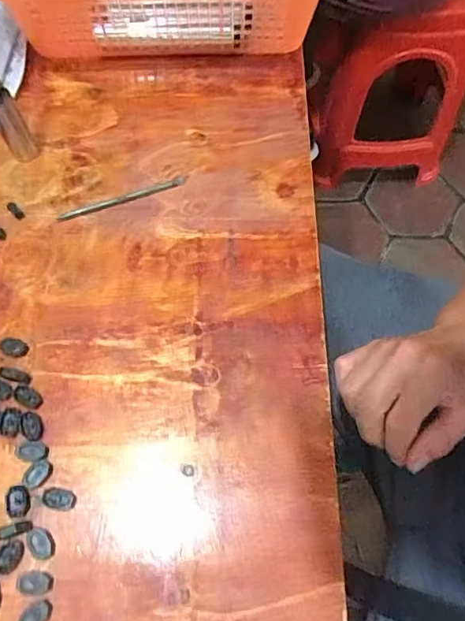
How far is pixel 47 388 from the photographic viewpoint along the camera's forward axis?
370mm

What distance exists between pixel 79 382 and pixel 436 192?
1107 mm

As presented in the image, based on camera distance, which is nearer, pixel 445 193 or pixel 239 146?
pixel 239 146

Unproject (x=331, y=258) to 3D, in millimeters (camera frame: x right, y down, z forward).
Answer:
(108, -55, 532)

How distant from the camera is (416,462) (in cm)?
33.3

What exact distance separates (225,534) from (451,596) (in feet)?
0.736

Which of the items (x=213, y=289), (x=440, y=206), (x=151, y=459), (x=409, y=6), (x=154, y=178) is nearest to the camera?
(x=151, y=459)

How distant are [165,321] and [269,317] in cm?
8.4

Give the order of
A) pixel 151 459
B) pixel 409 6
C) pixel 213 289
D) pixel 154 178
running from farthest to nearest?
pixel 409 6
pixel 154 178
pixel 213 289
pixel 151 459

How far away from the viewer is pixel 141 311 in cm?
39.9

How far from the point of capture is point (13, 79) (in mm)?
499

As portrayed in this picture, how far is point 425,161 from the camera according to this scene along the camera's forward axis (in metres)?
1.187

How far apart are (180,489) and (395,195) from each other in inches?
42.26

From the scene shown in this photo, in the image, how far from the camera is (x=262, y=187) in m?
0.452

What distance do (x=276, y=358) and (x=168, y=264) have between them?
0.124 m

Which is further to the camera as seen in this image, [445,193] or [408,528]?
[445,193]

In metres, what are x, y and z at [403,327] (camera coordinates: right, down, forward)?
(0.171, 0.018, 0.483)

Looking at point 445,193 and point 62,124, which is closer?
point 62,124

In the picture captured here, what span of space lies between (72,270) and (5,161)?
0.137 m

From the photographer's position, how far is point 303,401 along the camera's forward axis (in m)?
0.366

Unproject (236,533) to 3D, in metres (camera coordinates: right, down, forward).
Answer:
(0.003, 0.156, 0.329)

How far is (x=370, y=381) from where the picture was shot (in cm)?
35.0

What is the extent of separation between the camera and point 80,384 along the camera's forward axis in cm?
37.3
